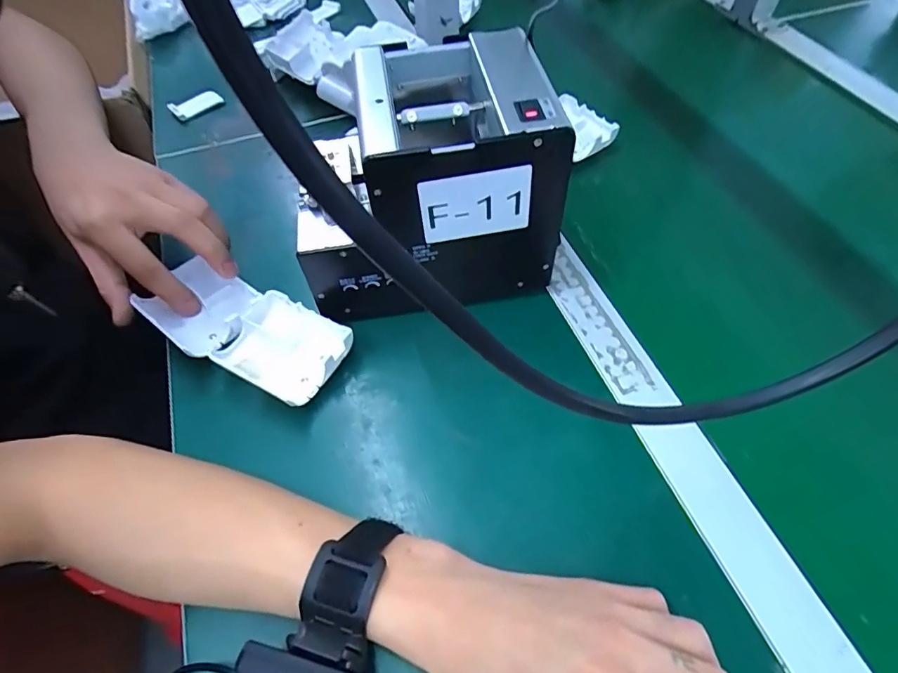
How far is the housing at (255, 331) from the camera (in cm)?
38.4
